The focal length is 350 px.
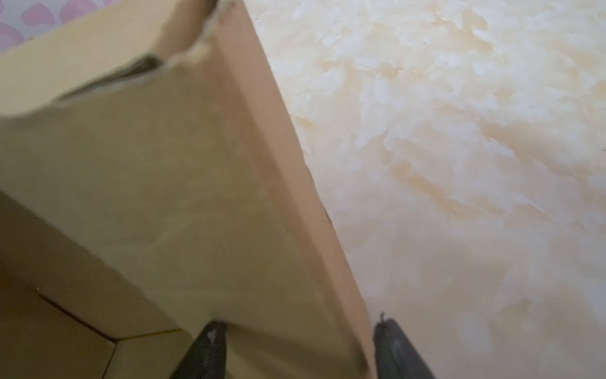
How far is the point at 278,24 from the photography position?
334 mm

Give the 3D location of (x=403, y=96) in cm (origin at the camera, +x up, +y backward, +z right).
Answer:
(6.1, -23.5, 6.9)

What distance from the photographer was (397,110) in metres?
0.23

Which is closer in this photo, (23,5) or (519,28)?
(519,28)

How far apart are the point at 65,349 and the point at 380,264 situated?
16.2 centimetres

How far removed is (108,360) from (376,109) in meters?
0.21

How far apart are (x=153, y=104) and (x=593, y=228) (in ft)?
0.63

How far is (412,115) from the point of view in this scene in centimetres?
22.5

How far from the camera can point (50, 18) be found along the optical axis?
47.3cm

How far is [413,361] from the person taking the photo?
0.08 meters

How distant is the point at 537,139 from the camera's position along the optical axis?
0.623ft

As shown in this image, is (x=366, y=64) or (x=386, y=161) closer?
(x=386, y=161)

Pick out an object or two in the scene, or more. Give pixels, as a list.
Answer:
- doubled wall (234,179)

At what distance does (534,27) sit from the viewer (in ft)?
0.75

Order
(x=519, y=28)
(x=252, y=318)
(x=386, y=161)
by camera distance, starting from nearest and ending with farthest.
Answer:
(x=252, y=318), (x=386, y=161), (x=519, y=28)

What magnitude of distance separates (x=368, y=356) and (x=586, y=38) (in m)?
0.23

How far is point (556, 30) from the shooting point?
0.731ft

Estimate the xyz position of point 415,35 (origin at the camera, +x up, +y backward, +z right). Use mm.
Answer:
(115, -264, 89)
